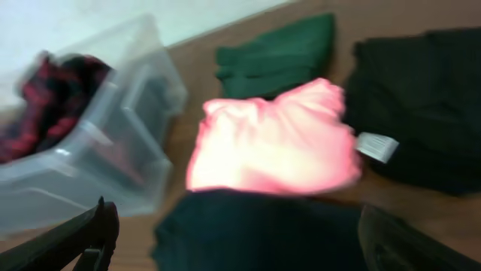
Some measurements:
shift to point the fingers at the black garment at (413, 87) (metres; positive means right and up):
[0.154, 0.020]
